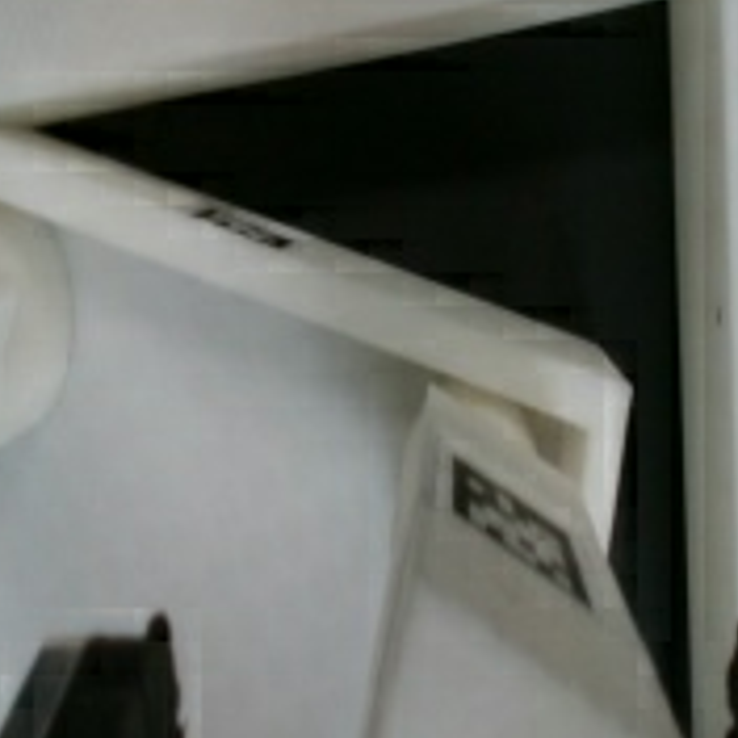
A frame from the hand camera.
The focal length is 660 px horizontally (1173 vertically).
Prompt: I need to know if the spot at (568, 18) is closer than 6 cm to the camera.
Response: No

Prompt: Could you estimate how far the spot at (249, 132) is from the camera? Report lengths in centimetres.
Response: 15.8 cm

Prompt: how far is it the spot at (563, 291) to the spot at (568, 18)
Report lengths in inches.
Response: 1.4 in

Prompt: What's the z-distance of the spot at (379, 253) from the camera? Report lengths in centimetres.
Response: 15.6 cm

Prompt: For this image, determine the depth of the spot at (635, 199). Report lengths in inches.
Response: 5.8 in

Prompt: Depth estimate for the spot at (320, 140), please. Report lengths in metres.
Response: 0.156 m

